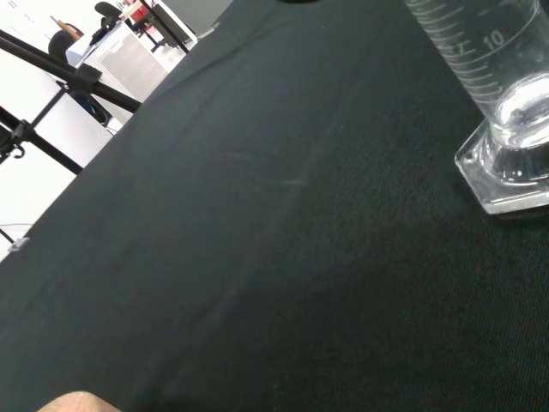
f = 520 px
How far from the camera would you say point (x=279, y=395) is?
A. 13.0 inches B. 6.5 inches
B

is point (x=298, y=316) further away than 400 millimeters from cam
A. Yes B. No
B

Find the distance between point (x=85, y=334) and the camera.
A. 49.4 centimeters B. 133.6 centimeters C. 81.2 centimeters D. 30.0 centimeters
D

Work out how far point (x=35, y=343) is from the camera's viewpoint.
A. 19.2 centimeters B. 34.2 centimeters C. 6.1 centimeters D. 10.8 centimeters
B

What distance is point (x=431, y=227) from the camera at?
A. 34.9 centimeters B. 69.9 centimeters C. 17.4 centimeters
C

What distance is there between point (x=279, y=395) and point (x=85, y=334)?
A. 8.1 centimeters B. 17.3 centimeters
B

